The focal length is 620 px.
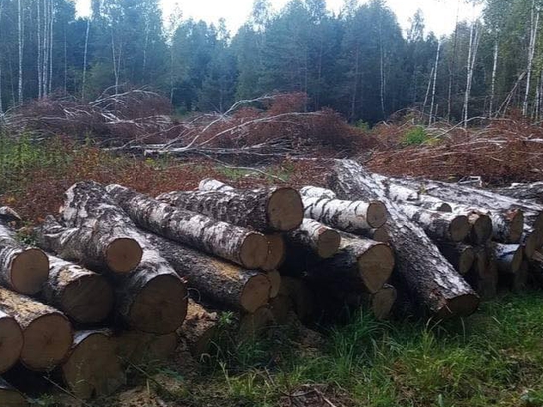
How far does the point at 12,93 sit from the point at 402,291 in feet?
89.8

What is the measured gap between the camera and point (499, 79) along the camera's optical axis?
3302 cm

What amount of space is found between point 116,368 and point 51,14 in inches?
1097

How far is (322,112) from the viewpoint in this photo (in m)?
15.0

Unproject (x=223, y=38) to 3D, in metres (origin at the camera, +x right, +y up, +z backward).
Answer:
(-4.14, 14.20, -51.92)

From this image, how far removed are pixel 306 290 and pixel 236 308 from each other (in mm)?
768

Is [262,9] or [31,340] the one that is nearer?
[31,340]

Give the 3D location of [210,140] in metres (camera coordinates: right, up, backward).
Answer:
(-1.36, 1.40, -13.54)

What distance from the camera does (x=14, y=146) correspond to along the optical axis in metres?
9.19

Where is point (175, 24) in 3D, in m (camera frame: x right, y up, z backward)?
(-7.04, 13.15, -44.04)

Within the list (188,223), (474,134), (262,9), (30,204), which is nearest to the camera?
(188,223)

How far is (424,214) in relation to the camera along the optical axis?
5460mm

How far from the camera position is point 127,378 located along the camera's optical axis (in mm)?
3669

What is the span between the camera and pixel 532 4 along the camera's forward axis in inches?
971

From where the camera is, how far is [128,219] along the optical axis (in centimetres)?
479

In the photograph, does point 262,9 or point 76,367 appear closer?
point 76,367

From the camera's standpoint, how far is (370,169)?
1065 cm

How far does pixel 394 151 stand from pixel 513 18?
57.5 ft

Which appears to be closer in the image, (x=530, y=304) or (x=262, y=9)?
(x=530, y=304)

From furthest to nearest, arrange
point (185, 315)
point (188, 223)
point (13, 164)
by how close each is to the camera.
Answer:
point (13, 164) → point (188, 223) → point (185, 315)

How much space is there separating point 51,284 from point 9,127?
8.83 metres

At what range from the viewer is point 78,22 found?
34.2 metres

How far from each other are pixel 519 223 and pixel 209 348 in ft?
10.6
